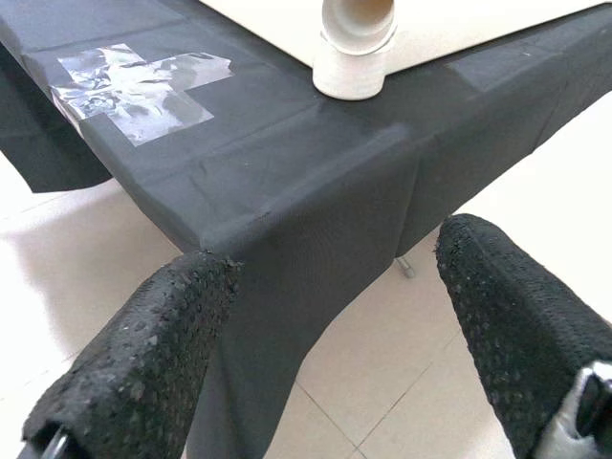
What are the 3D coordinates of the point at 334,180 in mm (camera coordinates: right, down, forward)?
(15, -34, 254)

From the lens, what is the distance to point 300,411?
2.595ft

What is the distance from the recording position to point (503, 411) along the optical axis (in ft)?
0.235

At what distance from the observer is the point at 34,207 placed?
1127 millimetres

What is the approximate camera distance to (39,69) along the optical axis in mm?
341

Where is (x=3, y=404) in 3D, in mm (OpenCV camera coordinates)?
(-589, 328, 741)

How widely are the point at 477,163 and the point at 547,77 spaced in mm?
123

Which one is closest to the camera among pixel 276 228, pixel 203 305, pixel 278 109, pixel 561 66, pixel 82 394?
pixel 82 394

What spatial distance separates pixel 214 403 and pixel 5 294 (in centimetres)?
91.7

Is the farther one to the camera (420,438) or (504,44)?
(420,438)

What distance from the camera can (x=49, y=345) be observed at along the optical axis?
0.824 metres

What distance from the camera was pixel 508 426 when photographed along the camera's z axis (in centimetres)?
7.0

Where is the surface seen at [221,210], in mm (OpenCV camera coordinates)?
(-53, -12, 230)

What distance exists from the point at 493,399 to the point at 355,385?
81.6cm

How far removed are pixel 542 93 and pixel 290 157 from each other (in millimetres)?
294

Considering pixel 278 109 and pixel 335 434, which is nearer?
pixel 278 109

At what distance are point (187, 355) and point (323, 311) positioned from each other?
23.8cm

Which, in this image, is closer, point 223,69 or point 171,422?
point 171,422

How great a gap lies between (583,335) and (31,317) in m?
1.062

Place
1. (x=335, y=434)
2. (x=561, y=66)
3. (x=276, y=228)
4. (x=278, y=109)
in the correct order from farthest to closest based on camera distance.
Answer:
(x=335, y=434), (x=561, y=66), (x=278, y=109), (x=276, y=228)

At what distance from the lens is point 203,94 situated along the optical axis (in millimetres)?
313

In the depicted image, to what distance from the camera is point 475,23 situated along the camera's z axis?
37.5 cm

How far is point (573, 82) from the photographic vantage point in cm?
43.0
